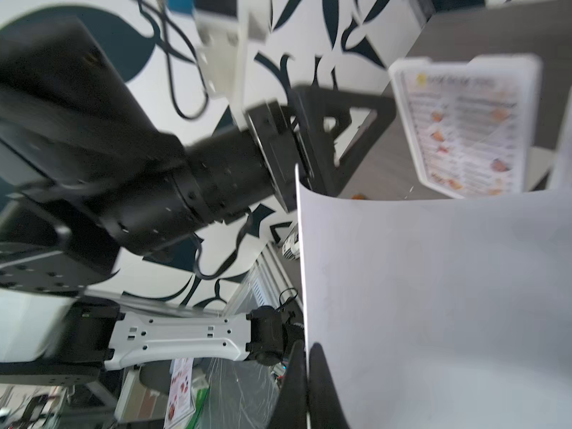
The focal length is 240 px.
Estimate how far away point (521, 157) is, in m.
0.248
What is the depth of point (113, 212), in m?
0.147
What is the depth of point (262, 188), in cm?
17.0
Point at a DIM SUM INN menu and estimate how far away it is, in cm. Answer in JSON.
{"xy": [465, 104], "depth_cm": 25.9}
